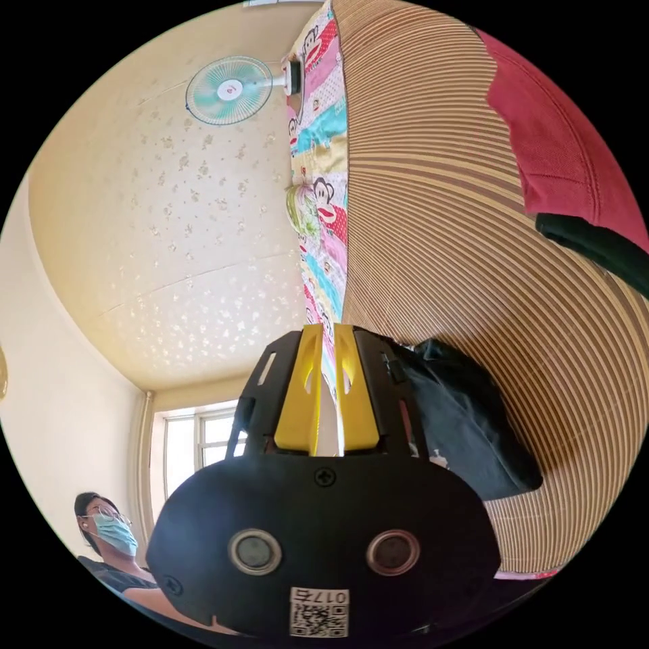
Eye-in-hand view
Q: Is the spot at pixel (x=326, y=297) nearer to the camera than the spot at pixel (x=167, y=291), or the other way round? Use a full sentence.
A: Weighing the spot at pixel (x=167, y=291) against the spot at pixel (x=326, y=297) for camera distance, the nearer is the spot at pixel (x=326, y=297).
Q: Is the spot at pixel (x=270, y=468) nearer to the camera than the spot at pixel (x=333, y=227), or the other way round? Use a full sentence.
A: Weighing the spot at pixel (x=333, y=227) against the spot at pixel (x=270, y=468) for camera distance, the nearer is the spot at pixel (x=270, y=468).
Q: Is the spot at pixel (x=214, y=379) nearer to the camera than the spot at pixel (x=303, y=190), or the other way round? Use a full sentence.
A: Weighing the spot at pixel (x=303, y=190) against the spot at pixel (x=214, y=379) for camera distance, the nearer is the spot at pixel (x=303, y=190).
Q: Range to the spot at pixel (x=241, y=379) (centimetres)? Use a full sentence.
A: Measured from the camera, the spot at pixel (x=241, y=379) is 217.3 cm away.
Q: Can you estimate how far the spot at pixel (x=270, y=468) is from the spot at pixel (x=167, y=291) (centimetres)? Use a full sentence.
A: A straight line from the spot at pixel (x=167, y=291) to the spot at pixel (x=270, y=468) would be 167.1 cm long.
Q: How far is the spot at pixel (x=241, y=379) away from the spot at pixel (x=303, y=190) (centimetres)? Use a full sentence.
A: Taking depth into account, the spot at pixel (x=241, y=379) and the spot at pixel (x=303, y=190) are 213.7 cm apart.
